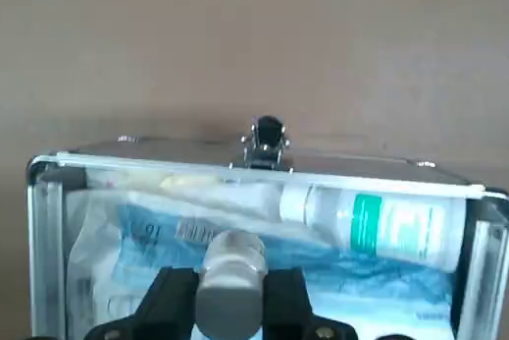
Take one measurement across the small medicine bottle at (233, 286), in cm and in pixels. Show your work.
Real size ~ 2.1 cm
Opposite edges: (199, 283), (262, 290)
Size in the image = sqrt((262 - 199)**2 + (290 - 283)**2) = 63 px
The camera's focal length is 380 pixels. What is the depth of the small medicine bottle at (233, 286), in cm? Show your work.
Distance = focal length * real size / size in the image = 380 * 2.1 / 63 = 12.7 cm
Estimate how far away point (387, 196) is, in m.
0.200
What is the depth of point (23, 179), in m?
0.333
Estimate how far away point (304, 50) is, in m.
0.295
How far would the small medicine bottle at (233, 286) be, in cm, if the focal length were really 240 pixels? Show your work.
Distance = focal length * real size / size in the image = 240 * 2.1 / 63 = 8.0 cm
